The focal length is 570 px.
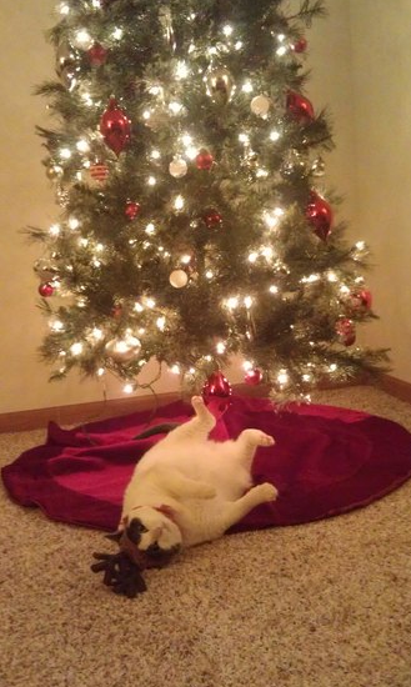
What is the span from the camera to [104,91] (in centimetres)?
137

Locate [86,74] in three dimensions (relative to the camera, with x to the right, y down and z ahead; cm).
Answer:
(-29, -66, 140)

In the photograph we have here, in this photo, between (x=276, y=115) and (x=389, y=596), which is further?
(x=276, y=115)

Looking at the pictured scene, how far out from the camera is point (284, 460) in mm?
1516

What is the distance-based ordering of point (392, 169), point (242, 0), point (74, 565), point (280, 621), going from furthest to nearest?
point (392, 169) > point (242, 0) > point (74, 565) > point (280, 621)

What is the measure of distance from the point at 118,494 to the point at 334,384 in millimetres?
1166

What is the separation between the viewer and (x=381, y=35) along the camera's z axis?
2.01 meters

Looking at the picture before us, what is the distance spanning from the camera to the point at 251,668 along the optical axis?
804 mm

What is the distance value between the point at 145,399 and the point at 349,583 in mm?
1282

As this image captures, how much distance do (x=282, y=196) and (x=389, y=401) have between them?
0.99 metres

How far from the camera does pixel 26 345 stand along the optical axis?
204cm

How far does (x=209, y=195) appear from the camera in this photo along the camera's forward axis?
4.48ft

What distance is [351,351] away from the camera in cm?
149

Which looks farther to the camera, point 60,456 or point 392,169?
point 392,169

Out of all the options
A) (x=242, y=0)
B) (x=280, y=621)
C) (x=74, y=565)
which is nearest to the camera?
(x=280, y=621)

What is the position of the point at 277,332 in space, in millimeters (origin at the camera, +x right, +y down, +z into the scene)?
(181, -26, 1415)

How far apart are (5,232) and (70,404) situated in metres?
0.66

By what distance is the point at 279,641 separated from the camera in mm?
858

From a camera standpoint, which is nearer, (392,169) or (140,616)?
(140,616)

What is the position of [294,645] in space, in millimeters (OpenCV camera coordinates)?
(133, 451, 846)

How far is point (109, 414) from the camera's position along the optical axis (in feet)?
7.00

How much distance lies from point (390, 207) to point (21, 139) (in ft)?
4.37

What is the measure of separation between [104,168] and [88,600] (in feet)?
3.11
